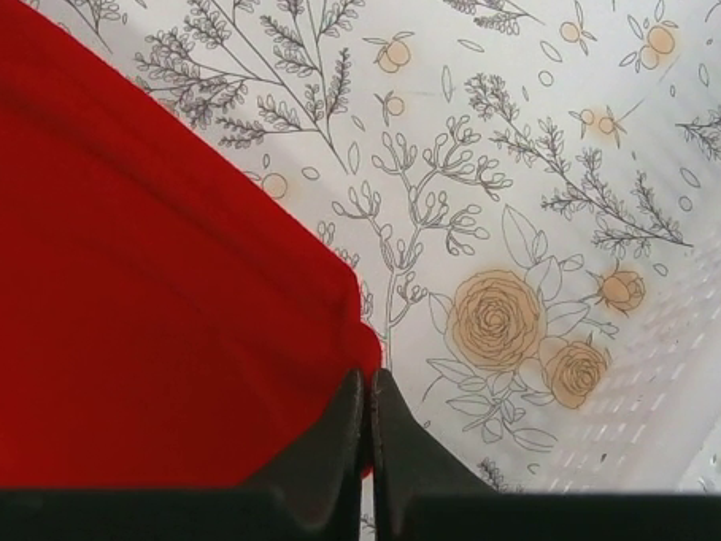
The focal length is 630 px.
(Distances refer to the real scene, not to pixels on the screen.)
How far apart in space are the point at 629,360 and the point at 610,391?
1.5 cm

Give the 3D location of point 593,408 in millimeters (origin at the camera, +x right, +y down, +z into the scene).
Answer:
(92, 55, 242)

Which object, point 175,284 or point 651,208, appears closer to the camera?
point 175,284

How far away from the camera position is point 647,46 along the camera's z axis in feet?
0.853

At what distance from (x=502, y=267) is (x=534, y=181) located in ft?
0.120

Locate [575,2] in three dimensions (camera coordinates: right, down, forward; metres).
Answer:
(0.087, -0.109, 0.255)

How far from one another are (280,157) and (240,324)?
6.1 centimetres

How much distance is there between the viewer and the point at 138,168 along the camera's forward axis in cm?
21.1

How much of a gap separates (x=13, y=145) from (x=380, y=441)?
0.176 m

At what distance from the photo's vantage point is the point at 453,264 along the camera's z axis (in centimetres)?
23.6

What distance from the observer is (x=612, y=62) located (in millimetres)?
256

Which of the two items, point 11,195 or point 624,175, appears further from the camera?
point 624,175

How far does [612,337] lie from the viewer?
24.7 cm

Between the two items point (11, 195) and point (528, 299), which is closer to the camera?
point (11, 195)

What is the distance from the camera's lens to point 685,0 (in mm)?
265

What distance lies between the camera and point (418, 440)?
96 millimetres

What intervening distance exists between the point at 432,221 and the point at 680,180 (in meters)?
0.111

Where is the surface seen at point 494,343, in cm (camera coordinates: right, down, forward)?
(5.1, 2.8, 23.7)

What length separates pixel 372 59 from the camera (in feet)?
0.774

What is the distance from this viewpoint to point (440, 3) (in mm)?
243

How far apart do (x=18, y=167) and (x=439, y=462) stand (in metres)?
0.185
